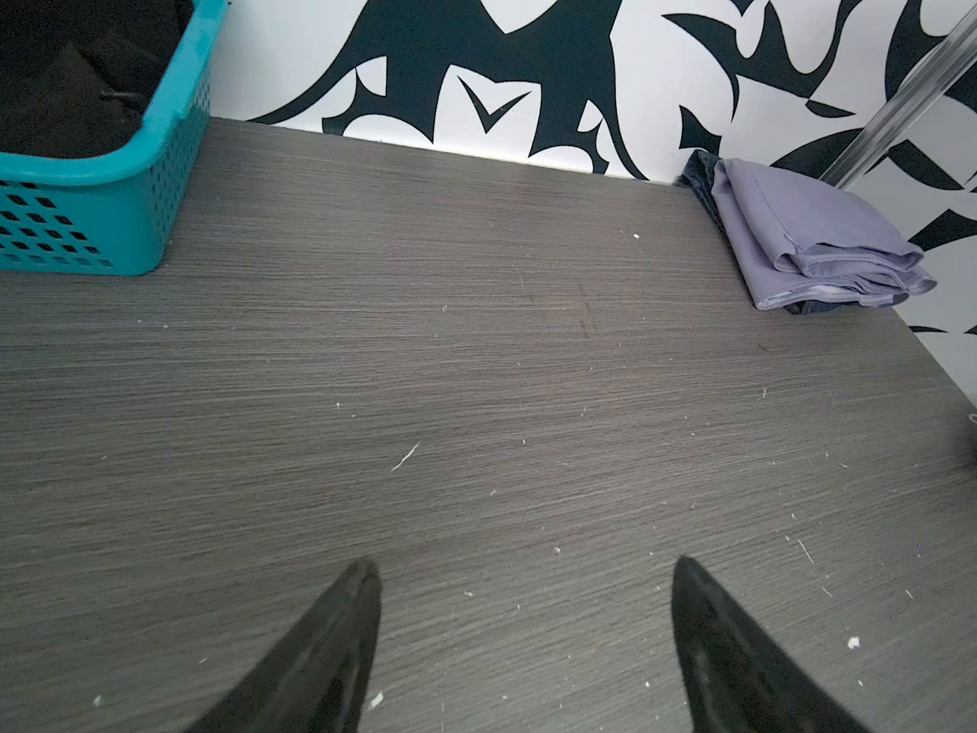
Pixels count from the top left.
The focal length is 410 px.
For alignment with the teal basket at (75, 230), would you move the gripper left or right?
=> Left
How far ahead along the tool axis is the teal basket at (75, 230) from the TCP?
=> Approximately 17.7 centimeters
